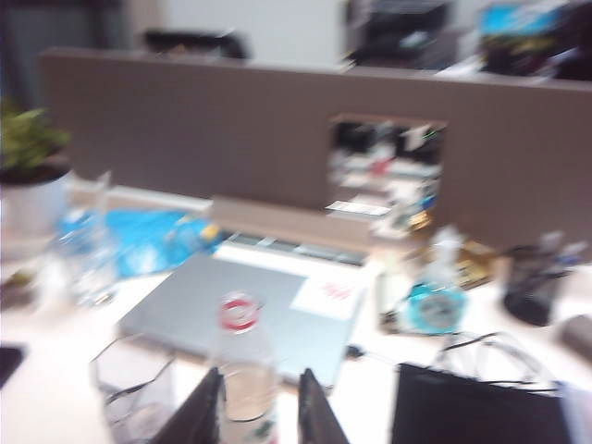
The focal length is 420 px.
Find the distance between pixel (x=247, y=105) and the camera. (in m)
It's 0.856 meters away.
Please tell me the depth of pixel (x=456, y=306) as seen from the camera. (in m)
About 0.614 meters from the camera.
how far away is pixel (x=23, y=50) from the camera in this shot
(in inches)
104.9 inches.
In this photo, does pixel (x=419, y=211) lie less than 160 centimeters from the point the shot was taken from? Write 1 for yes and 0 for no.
1
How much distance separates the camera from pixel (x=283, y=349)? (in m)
Looks like 0.571 meters.
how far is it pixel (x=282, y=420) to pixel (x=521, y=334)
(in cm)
Approximately 38.8 centimeters.
